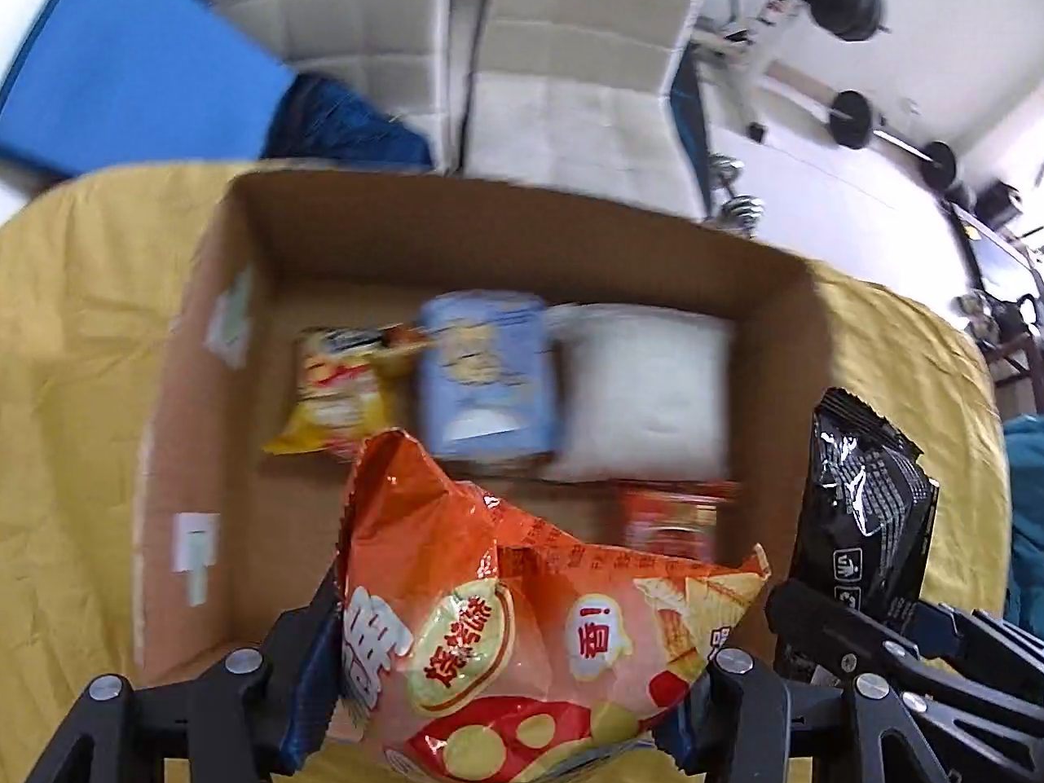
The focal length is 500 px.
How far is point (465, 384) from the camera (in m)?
0.29
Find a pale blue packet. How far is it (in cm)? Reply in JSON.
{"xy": [486, 384], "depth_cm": 29.2}
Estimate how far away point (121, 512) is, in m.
0.27
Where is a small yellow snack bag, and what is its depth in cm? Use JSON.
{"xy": [336, 400], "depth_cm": 28.9}
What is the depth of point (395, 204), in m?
0.26
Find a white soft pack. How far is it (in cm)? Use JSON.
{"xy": [645, 384], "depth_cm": 28.6}
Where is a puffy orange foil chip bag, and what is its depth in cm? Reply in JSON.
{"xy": [531, 636], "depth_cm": 8.0}
